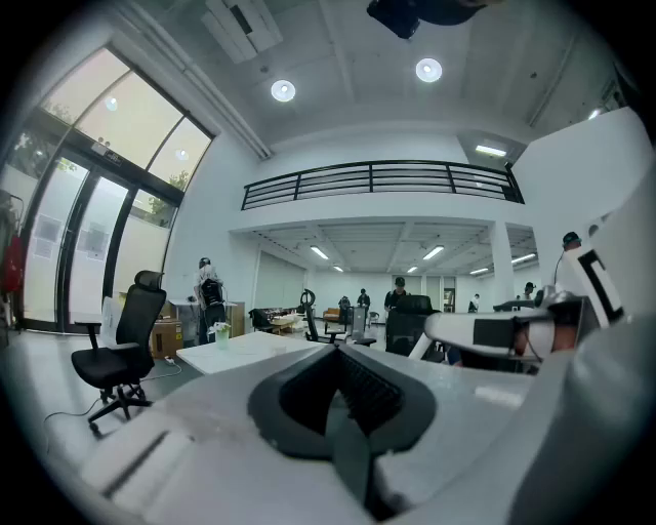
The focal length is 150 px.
I need to know: is pixel 423,180 nearer the camera than pixel 270,227 is? Answer: Yes.
What depth does the camera see pixel 323,189 at, in cm? Answer: About 283 centimetres.
How much distance separates the camera from pixel 346,153, in cm? Answer: About 295 centimetres.
Along the viewing direction, how far away is pixel 224,205, in cm? Answer: About 303 centimetres.
